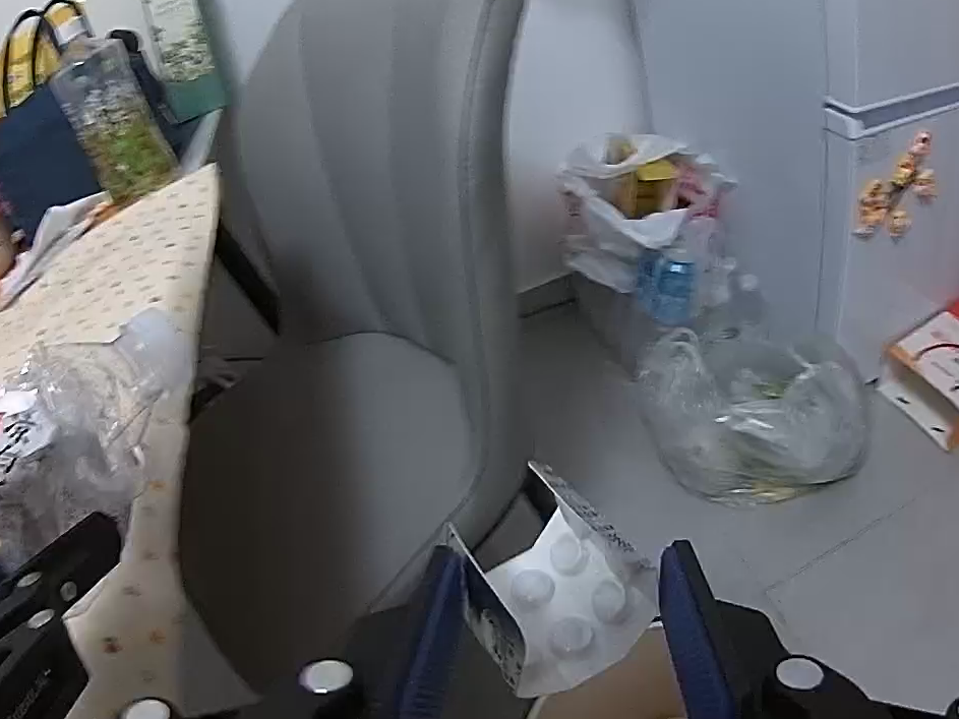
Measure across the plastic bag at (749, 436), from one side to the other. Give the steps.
Real span: about 27.0 cm
Edge pixels: (746, 502), (756, 337)
Span in pixels = sqrt((756 - 746)^2 + (502 - 337)^2) = 165 px
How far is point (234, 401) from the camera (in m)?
0.741
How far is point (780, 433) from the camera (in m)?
0.862
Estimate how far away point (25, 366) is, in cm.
14.7
